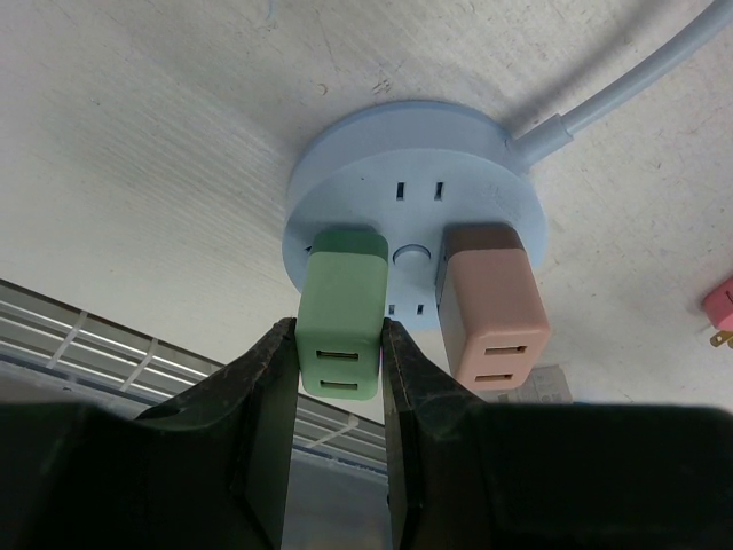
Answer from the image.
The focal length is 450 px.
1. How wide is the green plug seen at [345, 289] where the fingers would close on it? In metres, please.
0.026 m
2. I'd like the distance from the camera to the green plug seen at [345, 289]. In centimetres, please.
14.3 cm
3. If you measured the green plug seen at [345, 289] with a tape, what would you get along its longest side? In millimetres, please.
56 mm
